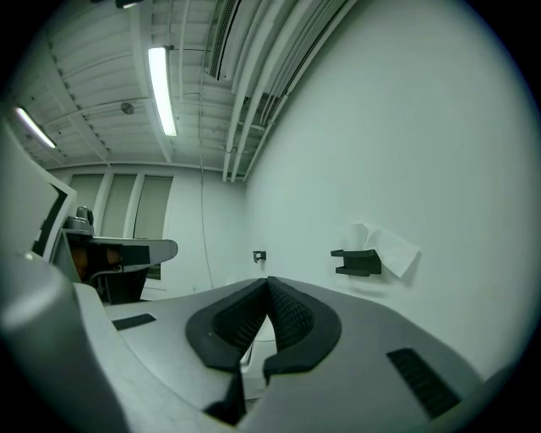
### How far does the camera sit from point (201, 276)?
approximately 74.0 in

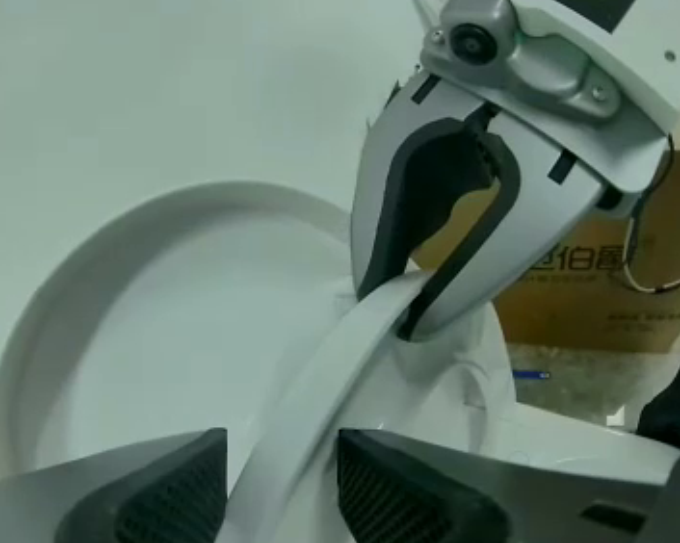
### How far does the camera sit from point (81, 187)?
approximately 8.8 in

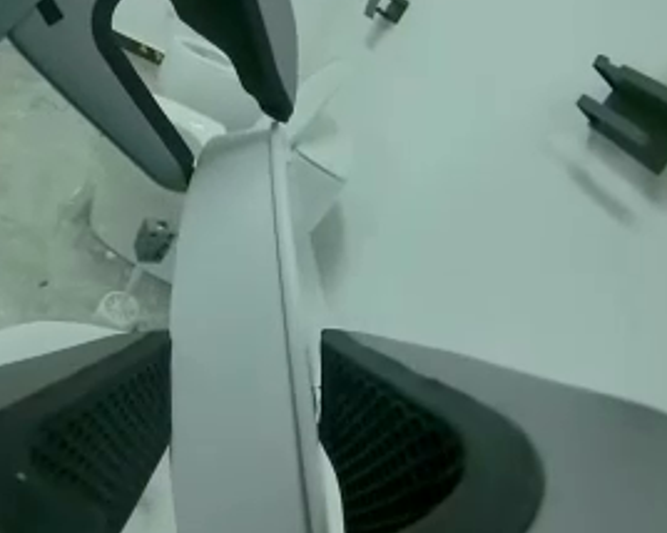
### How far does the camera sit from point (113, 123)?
approximately 4.3 in

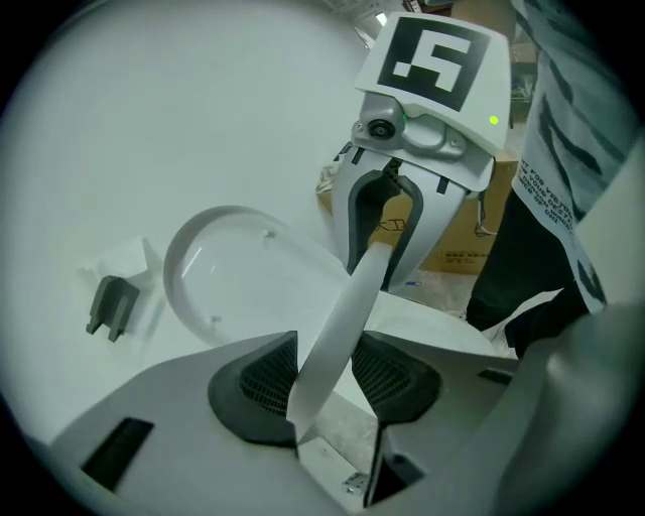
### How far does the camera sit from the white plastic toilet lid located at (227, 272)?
approximately 13.5 in

